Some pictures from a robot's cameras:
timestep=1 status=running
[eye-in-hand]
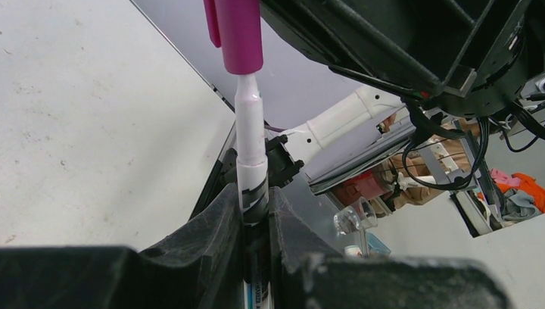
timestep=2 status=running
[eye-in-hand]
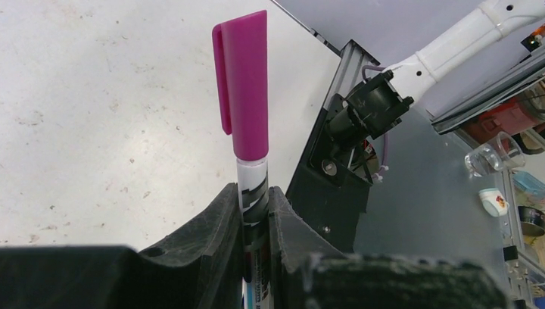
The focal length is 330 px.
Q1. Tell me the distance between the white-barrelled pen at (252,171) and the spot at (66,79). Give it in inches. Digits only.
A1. 15.2

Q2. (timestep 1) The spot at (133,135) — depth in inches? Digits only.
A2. 19.1

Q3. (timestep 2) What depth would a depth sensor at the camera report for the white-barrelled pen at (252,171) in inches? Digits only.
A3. 4.0

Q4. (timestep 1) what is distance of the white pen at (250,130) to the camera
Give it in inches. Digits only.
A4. 3.7

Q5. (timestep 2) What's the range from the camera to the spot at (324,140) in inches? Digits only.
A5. 22.0

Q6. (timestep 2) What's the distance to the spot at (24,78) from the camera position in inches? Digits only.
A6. 14.2

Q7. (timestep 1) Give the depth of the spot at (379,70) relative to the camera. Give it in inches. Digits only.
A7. 4.2

